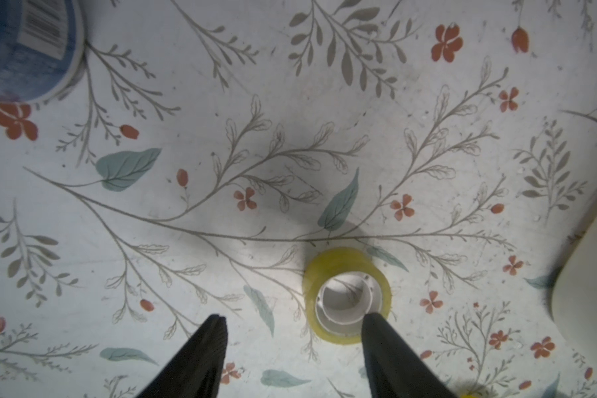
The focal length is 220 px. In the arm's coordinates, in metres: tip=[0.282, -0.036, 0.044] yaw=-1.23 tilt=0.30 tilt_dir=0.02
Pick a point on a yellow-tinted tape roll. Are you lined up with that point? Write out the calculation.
Yellow-tinted tape roll: pixel (341, 260)
Where the gripper would land: (285, 279)
Error right in the image ≈ 0.029 m
Error up in the image ≈ 0.016 m
Image right, in the arm's axes = (cos(yaw), sin(yaw)) = (cos(-1.23), sin(-1.23)) = (0.334, -0.942)
Image up, in the arm's axes = (-sin(yaw), cos(yaw)) = (0.942, 0.334)
Move = error right * image right + error up * image up = 0.029 * (0.334, -0.942) + 0.016 * (0.942, 0.334) = (0.025, -0.022) m
Goal = tip + move = (0.282, -0.036) + (0.025, -0.022) = (0.307, -0.058) m
Length of the move = sqrt(0.025^2 + (-0.022)^2) = 0.033 m
Lined up (within 0.02 m)? 0.033 >= 0.02, so no
